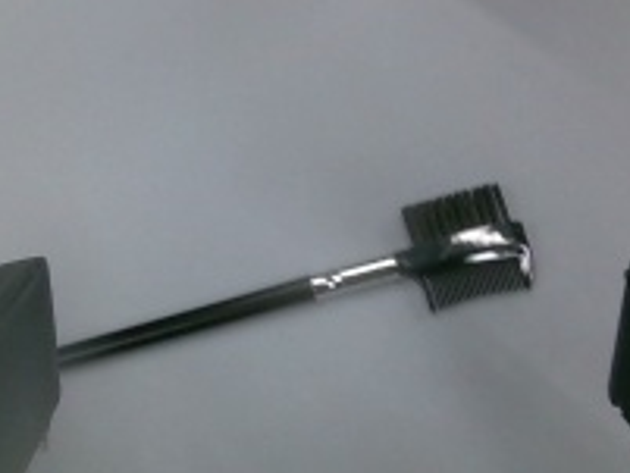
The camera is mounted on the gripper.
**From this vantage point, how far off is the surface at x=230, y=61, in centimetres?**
18.1 cm

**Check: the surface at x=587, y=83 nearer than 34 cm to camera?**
Yes

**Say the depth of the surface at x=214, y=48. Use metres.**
0.183 m

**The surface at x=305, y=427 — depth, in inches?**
6.1 in

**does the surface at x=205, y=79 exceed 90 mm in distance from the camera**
Yes

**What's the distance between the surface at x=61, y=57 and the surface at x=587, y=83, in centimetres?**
13.9 cm

